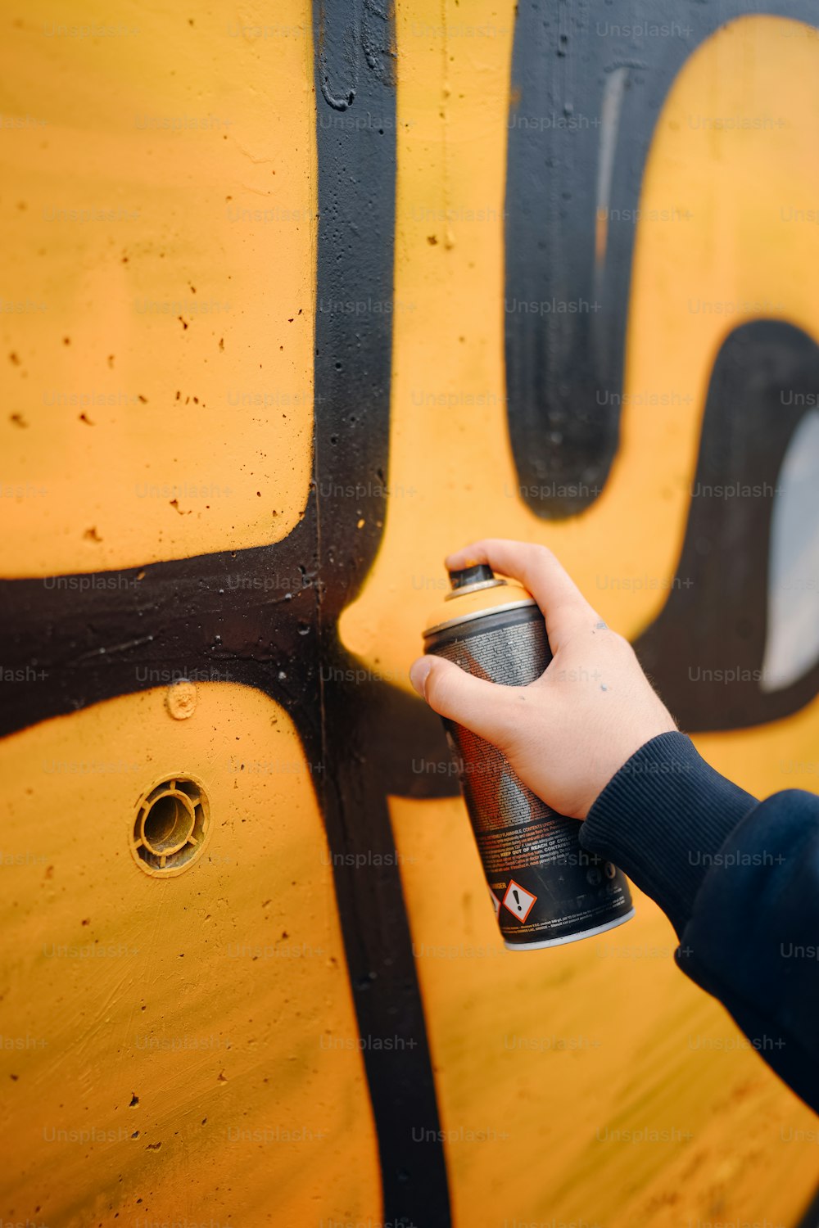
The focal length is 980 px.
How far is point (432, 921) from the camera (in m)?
0.626
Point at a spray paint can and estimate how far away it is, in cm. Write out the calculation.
Position in the image: (497, 796)
Opposite edges: (464, 567), (560, 943)
Size in pixels = sqrt((560 - 464)**2 + (943 - 567)**2) = 388 px
Physical size ~ 19.0 cm
Depth = focal length * physical size / size in pixels = 980 * 19.0 / 388 = 48.0 cm
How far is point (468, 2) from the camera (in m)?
0.587
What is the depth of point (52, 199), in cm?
42.0
